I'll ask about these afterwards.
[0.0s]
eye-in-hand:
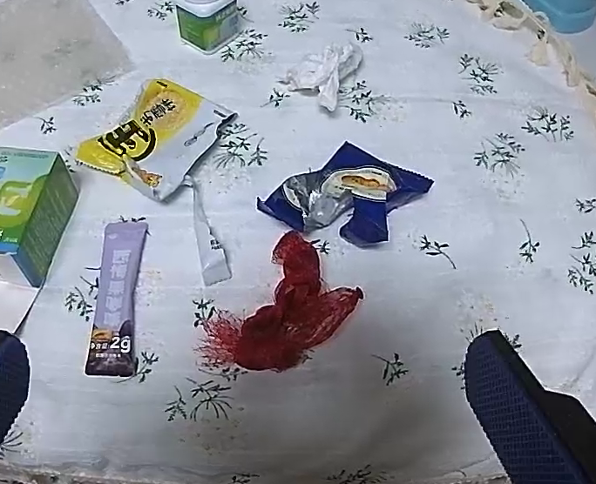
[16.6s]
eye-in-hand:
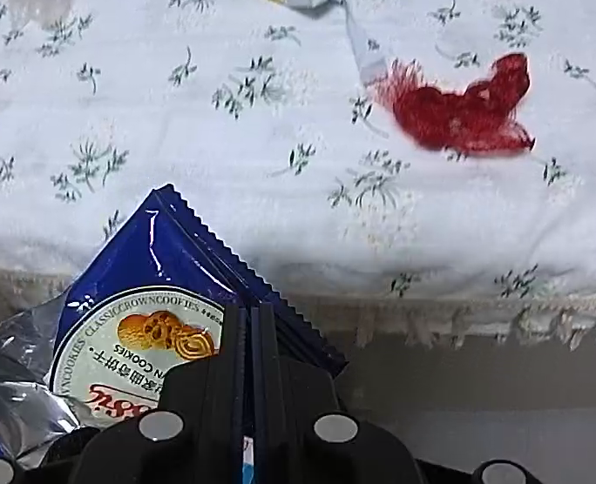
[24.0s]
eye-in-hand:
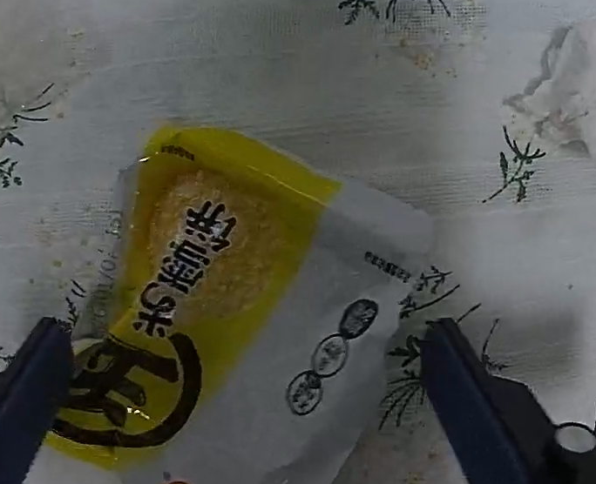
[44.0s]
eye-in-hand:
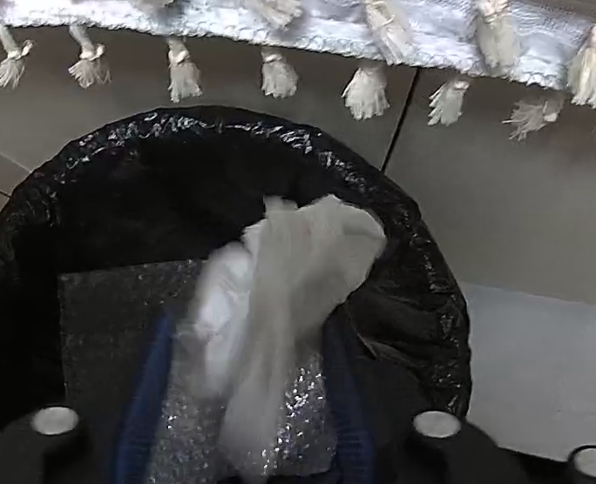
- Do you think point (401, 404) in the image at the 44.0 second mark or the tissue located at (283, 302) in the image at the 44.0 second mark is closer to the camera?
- Point (401, 404) in the image at the 44.0 second mark
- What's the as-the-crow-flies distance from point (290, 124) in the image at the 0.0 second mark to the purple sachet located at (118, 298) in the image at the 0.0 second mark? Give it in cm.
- About 17.2 cm
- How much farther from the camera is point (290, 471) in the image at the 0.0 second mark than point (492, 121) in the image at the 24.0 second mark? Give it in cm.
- 12.7 cm
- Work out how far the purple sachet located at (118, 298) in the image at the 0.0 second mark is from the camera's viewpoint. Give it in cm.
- About 30.3 cm
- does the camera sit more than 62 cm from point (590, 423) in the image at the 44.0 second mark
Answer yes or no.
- Yes
